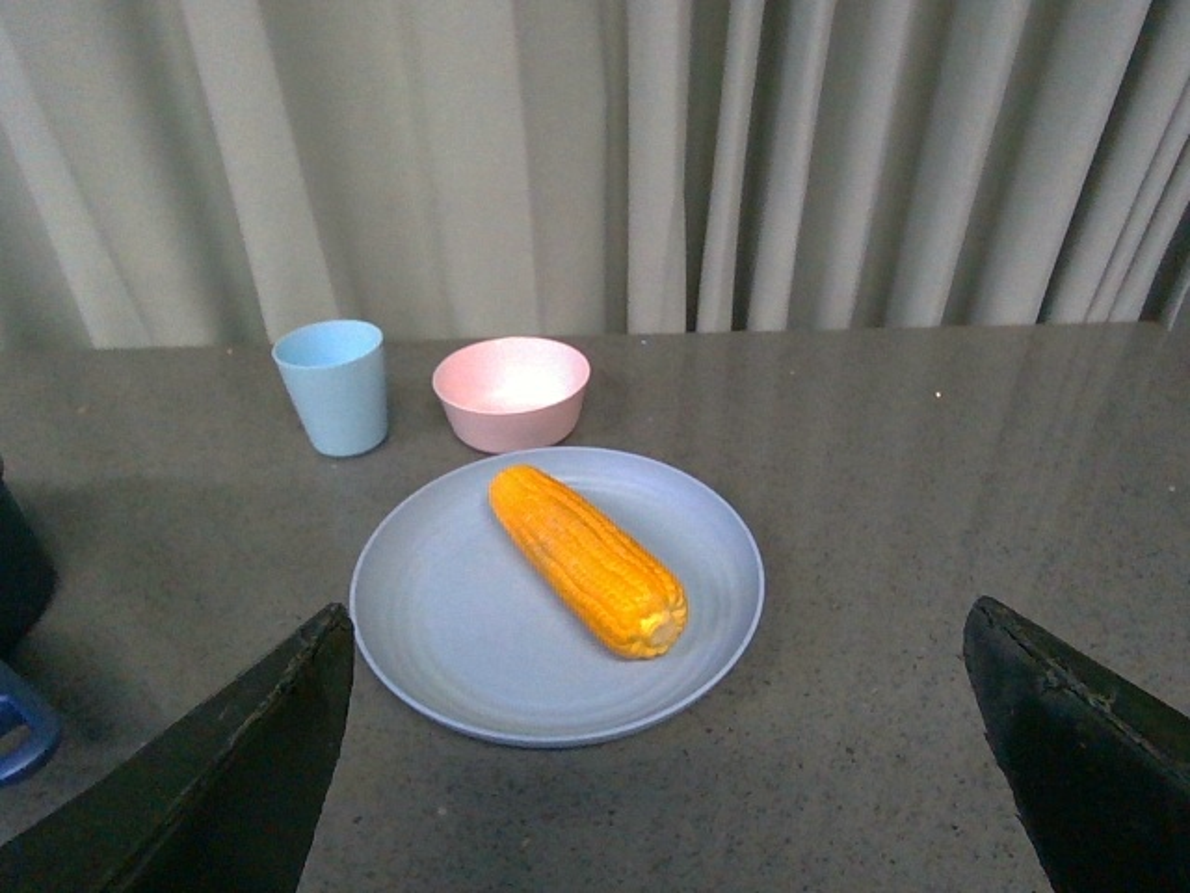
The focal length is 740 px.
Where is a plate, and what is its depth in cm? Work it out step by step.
Position in the image: (469, 637)
Endpoints: (350, 597), (763, 597)
Apparent size = 763 - 350 = 413 px
Real size ≈ 21.9 cm
Depth = focal length · real size / apparent size = 740 · 21.9 / 413 = 39.2 cm
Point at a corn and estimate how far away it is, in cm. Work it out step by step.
Position in the image: (601, 572)
Endpoints: (555, 589), (617, 527)
Apparent size = √((617 - 555)² + (589 - 527)²) = 88 px
Real size ≈ 4.7 cm
Depth = focal length · real size / apparent size = 740 · 4.7 / 88 = 39.5 cm
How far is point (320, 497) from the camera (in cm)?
51.6
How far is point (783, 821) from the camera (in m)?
0.31
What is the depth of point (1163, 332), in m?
0.74
